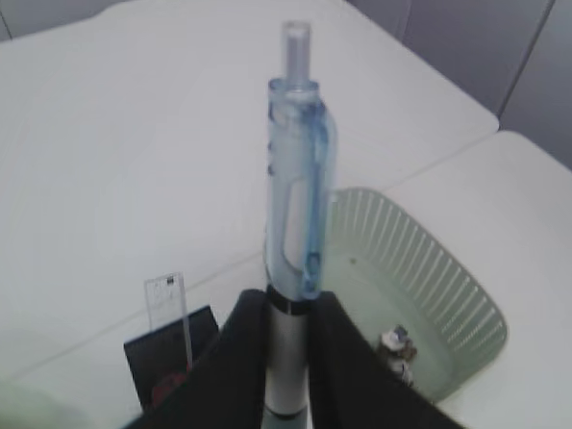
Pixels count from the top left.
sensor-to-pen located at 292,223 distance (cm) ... 10.8
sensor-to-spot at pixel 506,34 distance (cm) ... 80.2
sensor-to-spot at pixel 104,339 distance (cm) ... 48.4
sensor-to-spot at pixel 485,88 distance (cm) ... 88.0
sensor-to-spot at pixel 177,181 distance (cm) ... 61.9
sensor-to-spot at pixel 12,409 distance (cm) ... 40.1
